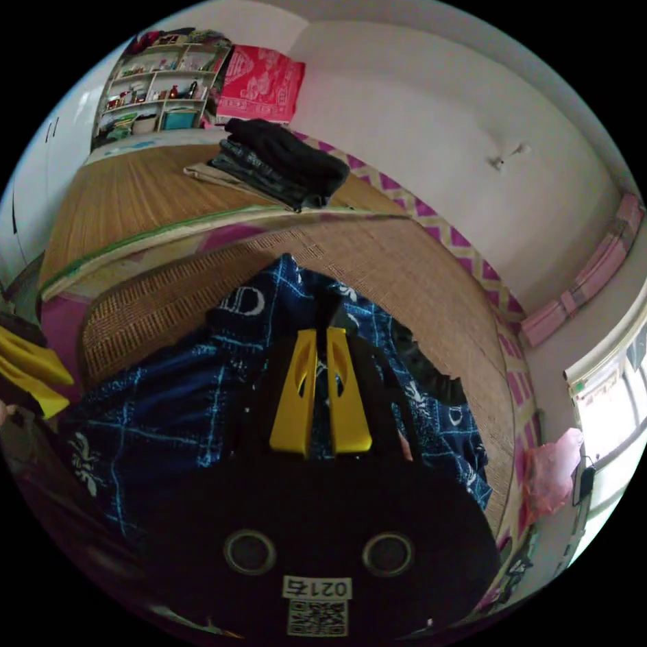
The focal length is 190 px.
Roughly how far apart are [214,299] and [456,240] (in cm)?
240.3

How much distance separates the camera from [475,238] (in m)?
1.636

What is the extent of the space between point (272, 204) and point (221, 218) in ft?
0.644

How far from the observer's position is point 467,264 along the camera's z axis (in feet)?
5.928

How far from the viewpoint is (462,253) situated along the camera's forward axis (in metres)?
1.791

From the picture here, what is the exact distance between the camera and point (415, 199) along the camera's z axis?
1.772m

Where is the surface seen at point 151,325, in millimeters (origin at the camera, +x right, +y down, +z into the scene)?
(-242, 1, 207)

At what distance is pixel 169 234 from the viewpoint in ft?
0.989

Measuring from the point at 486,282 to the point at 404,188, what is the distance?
1.420 m

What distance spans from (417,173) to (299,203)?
78.71 inches

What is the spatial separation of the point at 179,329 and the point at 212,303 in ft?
0.221

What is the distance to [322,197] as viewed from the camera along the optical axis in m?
0.501

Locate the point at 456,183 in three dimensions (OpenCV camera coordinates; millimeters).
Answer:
(1411, -1498, 1455)

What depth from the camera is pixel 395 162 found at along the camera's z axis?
1.643 meters

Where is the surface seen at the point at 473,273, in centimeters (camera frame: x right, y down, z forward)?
(174.0, -58.7, 180.9)

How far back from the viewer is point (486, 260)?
167.0 cm

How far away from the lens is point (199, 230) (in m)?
0.345
